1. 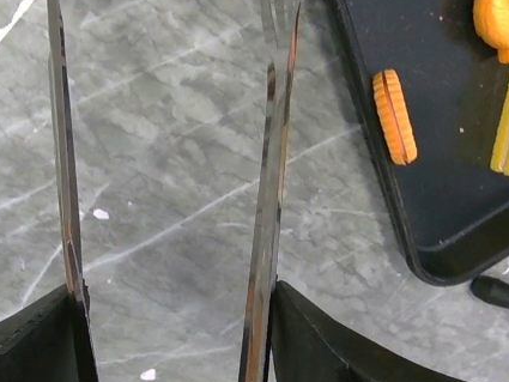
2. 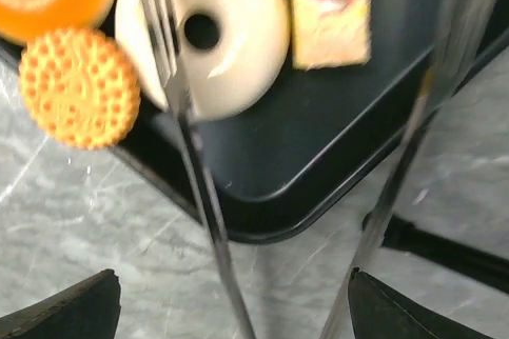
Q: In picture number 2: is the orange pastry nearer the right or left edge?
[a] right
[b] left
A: b
